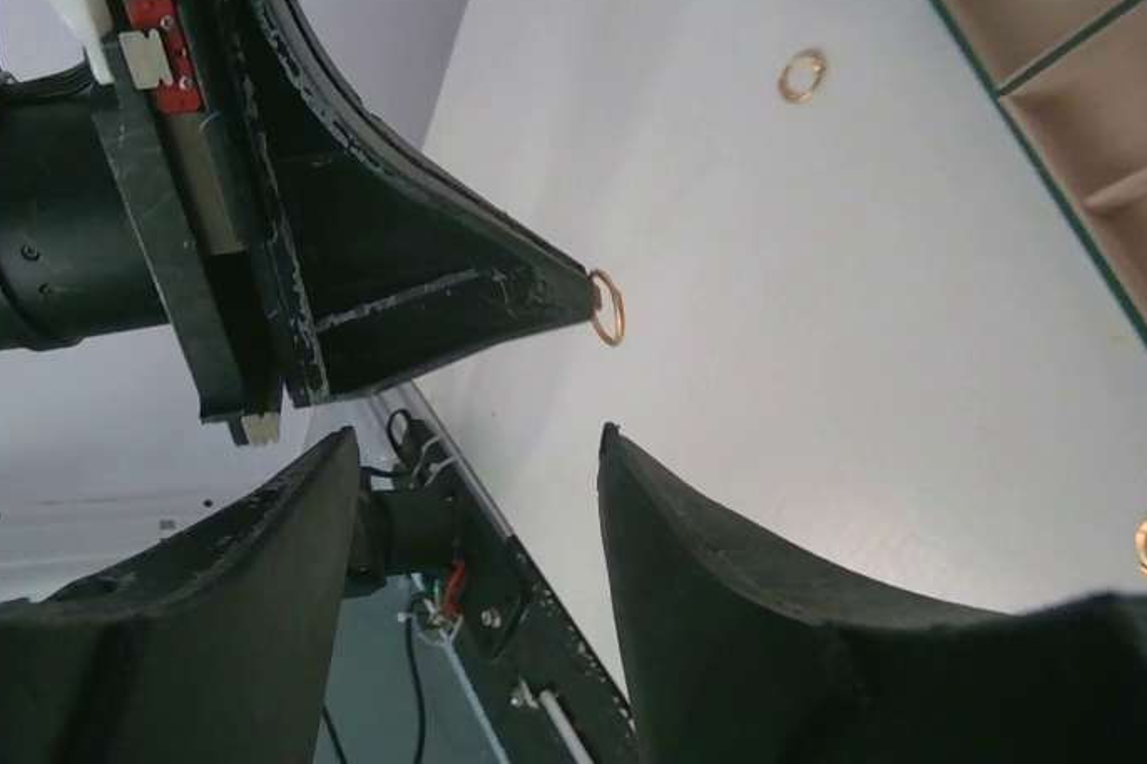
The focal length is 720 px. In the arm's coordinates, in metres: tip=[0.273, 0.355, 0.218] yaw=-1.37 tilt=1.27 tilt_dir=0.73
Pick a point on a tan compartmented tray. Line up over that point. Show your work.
Tan compartmented tray: at (1096, 94)
Where the gripper would land: (968, 434)
Gap right in the image ~ 0.047 m
Gap up in the image ~ 0.107 m
Image right, in the arm's axes = (cos(yaw), sin(yaw)) = (cos(-1.37), sin(-1.37)) = (0.199, -0.980)
Image up, in the arm's axes = (-sin(yaw), cos(yaw)) = (0.980, 0.199)
Move = gap right * image right + gap up * image up = 0.047 * (0.199, -0.980) + 0.107 * (0.980, 0.199) = (0.114, -0.025) m
Goal = tip + move = (0.273, 0.355) + (0.114, -0.025) = (0.387, 0.330) m
Length of the move = sqrt(0.114**2 + (-0.025)**2) = 0.117 m
Lined up before moving (within 0.02 m)? 0.117 >= 0.02, so no
